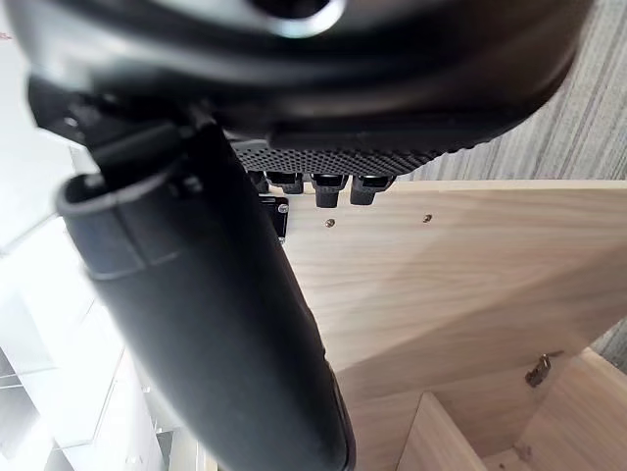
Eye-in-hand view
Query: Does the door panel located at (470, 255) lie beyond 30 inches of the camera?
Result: no
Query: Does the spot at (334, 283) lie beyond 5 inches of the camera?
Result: yes
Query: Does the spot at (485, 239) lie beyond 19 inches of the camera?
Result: no
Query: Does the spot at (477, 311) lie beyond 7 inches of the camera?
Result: yes
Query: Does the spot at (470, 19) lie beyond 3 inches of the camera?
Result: no
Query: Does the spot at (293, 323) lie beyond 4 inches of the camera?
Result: no
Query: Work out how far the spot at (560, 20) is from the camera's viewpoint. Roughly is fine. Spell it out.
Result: two inches
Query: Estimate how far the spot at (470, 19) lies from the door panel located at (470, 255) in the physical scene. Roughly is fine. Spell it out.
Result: thirteen inches
